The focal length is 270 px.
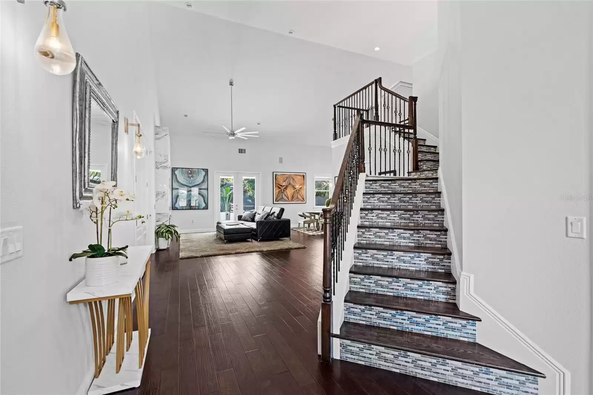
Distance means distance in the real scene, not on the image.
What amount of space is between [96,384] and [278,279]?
2.48 metres

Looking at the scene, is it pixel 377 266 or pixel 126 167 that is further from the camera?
pixel 126 167

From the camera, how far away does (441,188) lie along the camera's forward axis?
2789mm

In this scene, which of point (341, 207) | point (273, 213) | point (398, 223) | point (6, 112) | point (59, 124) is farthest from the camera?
point (273, 213)

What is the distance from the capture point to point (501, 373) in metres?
1.68

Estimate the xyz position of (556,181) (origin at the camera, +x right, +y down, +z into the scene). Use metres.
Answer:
(1.53, -0.10, 1.58)

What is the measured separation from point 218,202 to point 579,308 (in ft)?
31.9

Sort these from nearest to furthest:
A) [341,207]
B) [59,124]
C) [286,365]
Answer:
[59,124], [286,365], [341,207]

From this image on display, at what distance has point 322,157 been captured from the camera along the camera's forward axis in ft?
39.1

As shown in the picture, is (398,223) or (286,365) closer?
(286,365)

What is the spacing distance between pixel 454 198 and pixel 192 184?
9.04 metres

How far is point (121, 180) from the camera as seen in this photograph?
2.78m

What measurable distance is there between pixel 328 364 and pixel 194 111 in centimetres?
749

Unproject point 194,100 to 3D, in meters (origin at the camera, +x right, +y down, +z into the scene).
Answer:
(-2.69, -2.56, 7.09)

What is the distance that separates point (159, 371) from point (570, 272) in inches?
107

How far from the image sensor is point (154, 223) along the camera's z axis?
5973 mm

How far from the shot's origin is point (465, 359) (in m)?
1.73

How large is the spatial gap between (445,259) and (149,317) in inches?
116

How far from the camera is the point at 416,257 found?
2.42 metres

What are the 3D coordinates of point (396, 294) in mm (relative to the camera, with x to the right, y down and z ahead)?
(854, 827, 2289)

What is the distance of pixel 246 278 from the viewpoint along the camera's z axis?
4.05 metres

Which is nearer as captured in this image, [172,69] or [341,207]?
[341,207]

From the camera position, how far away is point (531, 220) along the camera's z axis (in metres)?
1.69
